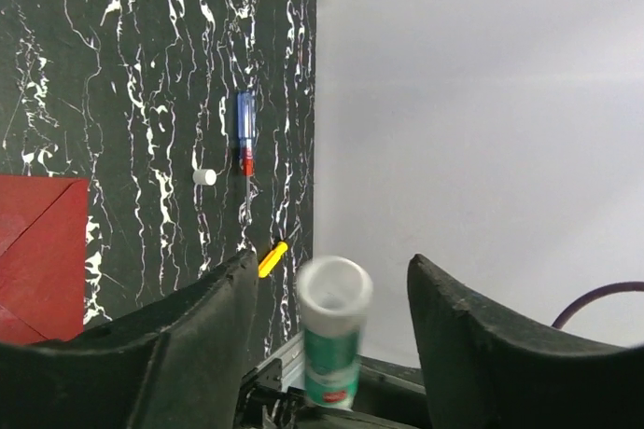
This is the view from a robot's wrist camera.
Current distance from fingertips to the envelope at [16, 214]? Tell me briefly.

306 millimeters in a straight line.

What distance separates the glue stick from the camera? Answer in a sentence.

That's 105 millimeters.

